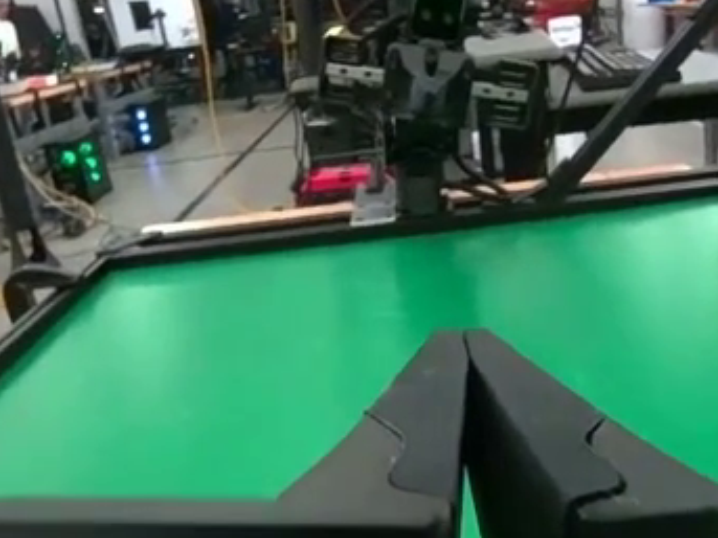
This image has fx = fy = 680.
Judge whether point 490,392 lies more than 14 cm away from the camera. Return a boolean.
false
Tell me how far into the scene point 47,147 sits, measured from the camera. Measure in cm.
Somewhere near 411.9 cm.
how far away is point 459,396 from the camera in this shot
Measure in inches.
3.2 in from the camera.
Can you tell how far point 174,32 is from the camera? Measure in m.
It's 4.700 m away.
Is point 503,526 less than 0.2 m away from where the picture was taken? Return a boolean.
true
